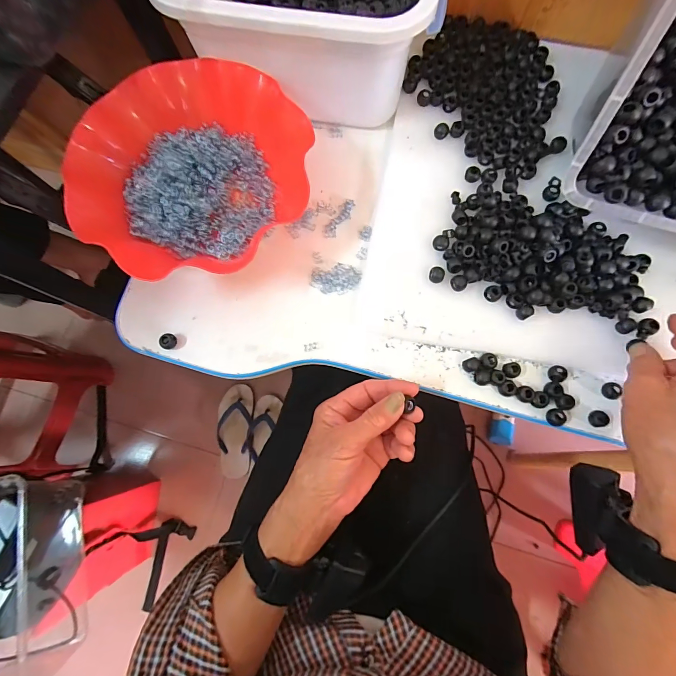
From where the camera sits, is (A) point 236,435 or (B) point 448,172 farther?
(A) point 236,435

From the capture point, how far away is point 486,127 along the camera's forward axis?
370 mm

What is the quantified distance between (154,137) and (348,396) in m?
0.34

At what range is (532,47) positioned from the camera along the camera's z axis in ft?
1.28

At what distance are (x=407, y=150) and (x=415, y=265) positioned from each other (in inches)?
5.24

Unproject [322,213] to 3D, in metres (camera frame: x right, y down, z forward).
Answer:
(-0.016, -0.133, 0.374)

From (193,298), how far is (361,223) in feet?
0.63

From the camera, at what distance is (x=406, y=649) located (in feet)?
1.00

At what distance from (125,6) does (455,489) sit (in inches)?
27.11

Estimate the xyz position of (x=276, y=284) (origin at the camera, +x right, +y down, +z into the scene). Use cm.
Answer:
(-6.3, -5.5, 35.6)

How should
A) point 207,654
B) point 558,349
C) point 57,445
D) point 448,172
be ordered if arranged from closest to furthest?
point 207,654
point 558,349
point 448,172
point 57,445

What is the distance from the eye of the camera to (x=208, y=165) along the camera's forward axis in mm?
372

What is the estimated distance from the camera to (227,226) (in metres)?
0.36

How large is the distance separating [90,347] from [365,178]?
1.01 m

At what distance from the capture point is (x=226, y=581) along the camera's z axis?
0.976ft

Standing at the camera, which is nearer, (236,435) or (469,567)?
(469,567)

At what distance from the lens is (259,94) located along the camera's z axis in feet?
1.14

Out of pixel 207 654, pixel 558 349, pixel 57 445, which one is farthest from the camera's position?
pixel 57 445

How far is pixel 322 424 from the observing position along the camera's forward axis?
0.980ft

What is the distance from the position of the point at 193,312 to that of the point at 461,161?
320mm

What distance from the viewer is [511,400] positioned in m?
0.32

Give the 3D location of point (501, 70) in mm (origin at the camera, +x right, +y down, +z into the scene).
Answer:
(181, -296, 386)

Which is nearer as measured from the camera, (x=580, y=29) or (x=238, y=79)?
(x=238, y=79)
